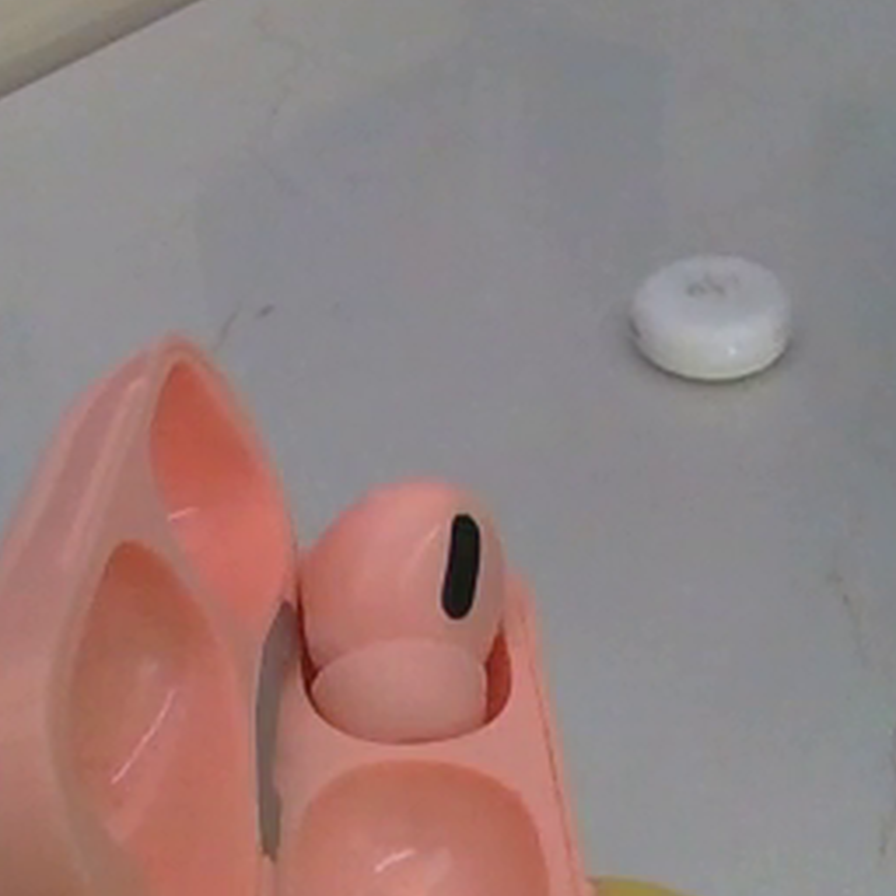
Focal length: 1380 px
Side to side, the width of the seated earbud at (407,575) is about 0.6 inches.
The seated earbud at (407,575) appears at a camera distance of 3.9 inches.
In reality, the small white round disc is 1.9 inches wide.
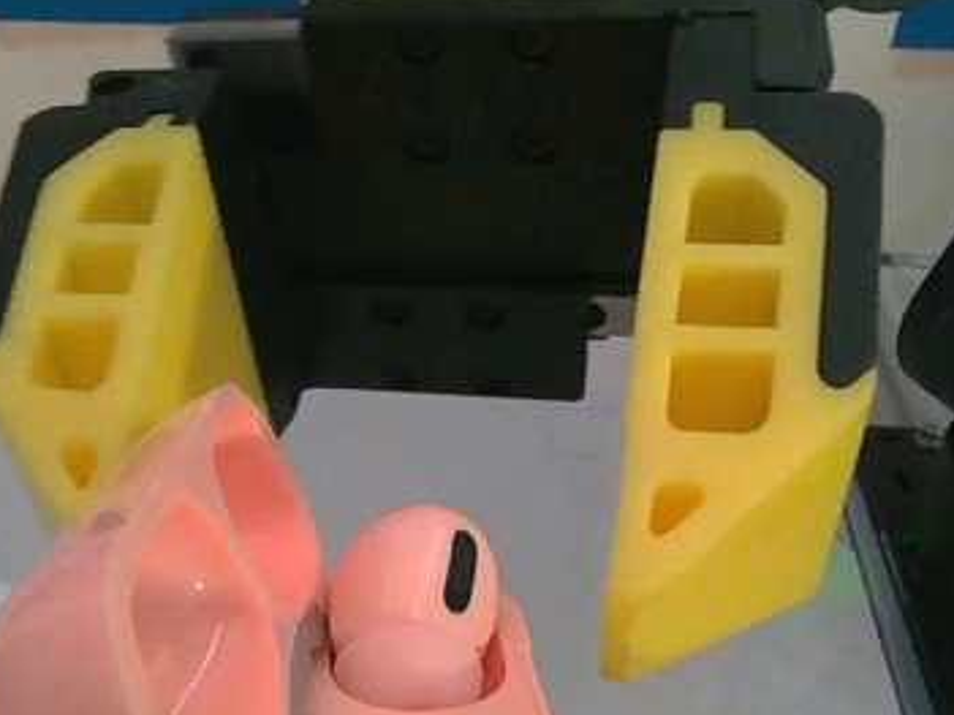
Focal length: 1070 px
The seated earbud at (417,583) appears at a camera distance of 3.5 inches.
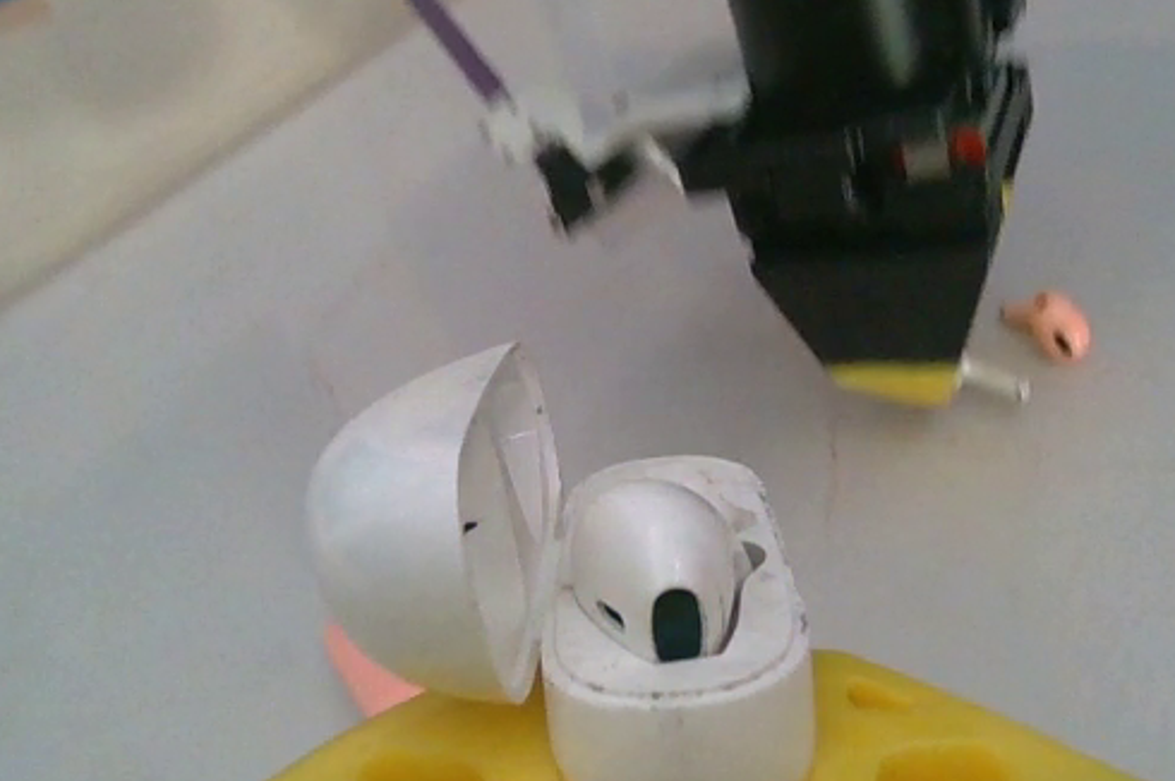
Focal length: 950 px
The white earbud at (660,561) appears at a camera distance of 2.6 inches.
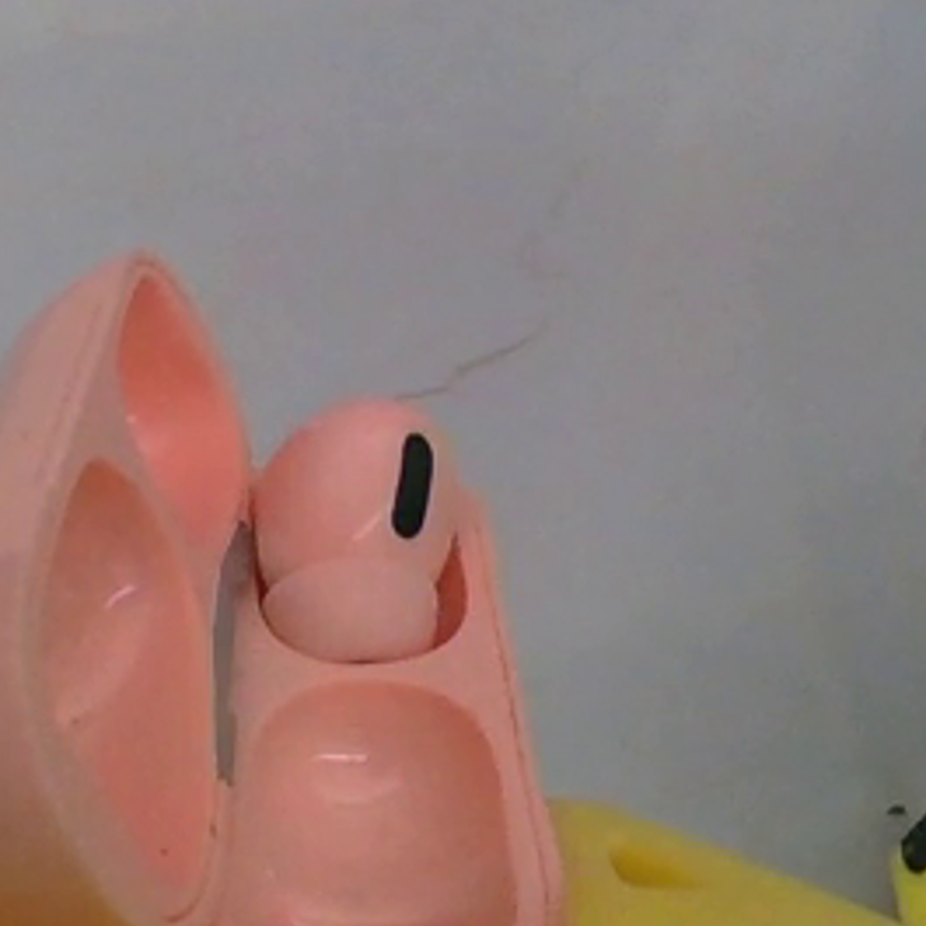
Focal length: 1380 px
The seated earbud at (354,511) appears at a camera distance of 3.8 inches.
